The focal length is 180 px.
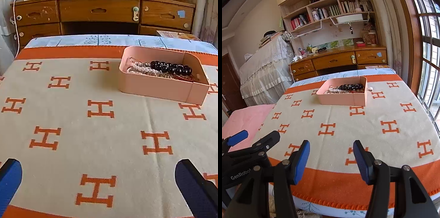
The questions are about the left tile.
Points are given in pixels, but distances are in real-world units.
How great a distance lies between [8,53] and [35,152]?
120.3cm

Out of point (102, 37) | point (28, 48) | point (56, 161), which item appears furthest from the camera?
point (102, 37)

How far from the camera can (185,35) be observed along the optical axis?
2.991 ft

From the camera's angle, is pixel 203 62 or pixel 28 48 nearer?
pixel 203 62

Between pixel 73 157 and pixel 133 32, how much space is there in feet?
3.422

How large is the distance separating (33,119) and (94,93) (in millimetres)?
127

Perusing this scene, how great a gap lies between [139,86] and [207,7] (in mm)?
957

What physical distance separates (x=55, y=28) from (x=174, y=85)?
101.5cm

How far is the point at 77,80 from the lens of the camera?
0.392 metres

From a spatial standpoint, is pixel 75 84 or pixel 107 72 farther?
pixel 107 72

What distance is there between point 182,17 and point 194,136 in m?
0.968

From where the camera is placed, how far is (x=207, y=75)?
42.1 cm

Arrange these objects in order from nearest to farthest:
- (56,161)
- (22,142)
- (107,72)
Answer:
1. (56,161)
2. (22,142)
3. (107,72)

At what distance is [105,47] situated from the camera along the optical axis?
51.5 centimetres

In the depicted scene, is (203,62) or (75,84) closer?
(75,84)

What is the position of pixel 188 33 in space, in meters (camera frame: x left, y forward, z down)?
(-0.521, 1.033, -0.485)

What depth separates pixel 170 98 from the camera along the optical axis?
345 mm

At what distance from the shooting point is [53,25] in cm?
106.2

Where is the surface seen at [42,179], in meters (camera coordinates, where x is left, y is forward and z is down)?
(0.090, 0.226, 0.097)

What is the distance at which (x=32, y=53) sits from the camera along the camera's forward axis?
0.494 meters

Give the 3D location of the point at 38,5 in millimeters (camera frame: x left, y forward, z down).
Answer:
(435, 959, -660)

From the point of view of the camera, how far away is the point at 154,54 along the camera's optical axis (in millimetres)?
420

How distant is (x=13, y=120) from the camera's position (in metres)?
0.303
